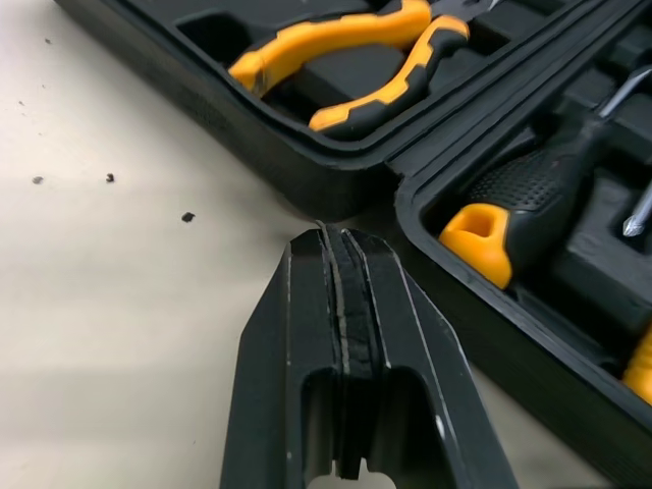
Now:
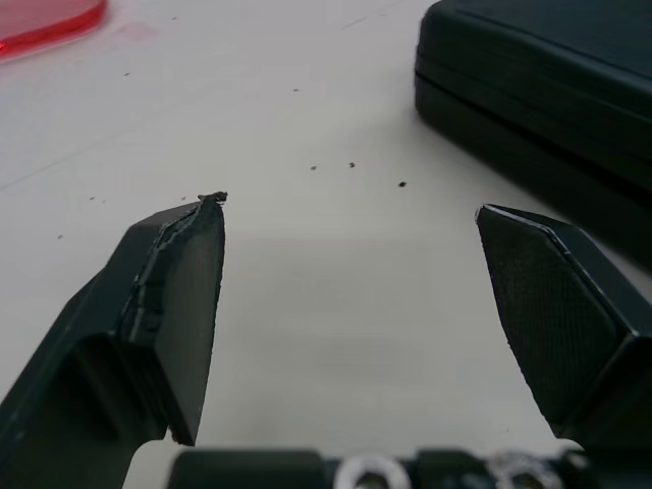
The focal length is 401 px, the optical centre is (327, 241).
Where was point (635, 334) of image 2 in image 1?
on the gripper
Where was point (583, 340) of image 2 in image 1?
on the gripper
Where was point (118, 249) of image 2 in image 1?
on the gripper
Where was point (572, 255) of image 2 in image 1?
on the gripper
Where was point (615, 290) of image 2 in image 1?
on the gripper
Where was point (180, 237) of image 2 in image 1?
on the gripper
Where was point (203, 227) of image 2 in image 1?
on the gripper
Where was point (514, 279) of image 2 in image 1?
on the gripper
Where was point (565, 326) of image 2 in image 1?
on the gripper
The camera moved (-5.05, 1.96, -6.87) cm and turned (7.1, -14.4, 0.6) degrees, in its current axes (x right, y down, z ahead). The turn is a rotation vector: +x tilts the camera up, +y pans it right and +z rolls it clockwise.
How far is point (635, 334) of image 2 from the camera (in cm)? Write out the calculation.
Match in image 1: it moves with the camera, so can't triangulate
Estimated depth ≈ 5.4 cm
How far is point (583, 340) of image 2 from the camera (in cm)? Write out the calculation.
Match in image 1: it moves with the camera, so can't triangulate
Estimated depth ≈ 6.1 cm
